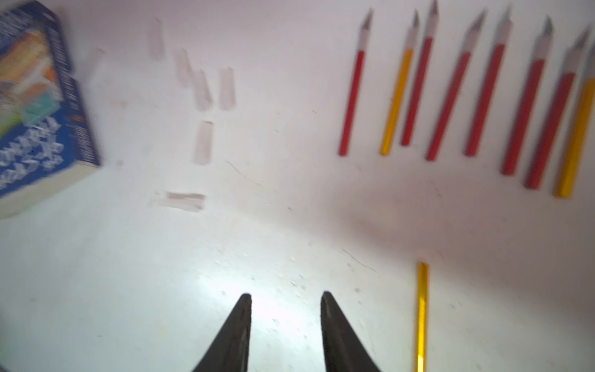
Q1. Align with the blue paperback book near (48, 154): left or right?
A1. left

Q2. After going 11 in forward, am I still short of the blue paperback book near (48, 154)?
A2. No.

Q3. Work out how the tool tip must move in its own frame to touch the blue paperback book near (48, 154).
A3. 9.5 in to the left / 0.9 in up / 5.3 in forward.

